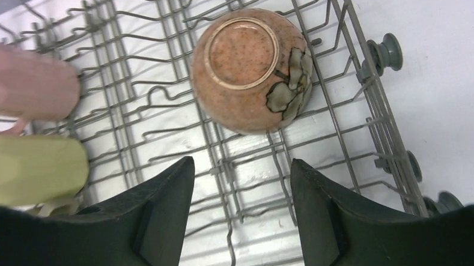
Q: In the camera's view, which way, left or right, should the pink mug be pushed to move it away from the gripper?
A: left
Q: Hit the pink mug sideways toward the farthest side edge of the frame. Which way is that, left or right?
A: right
